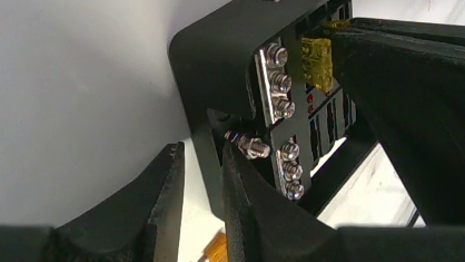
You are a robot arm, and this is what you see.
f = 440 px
Tell me how far the end effector's fingertips are from the yellow fuse at (317, 65). Use mm. Digits only.
55
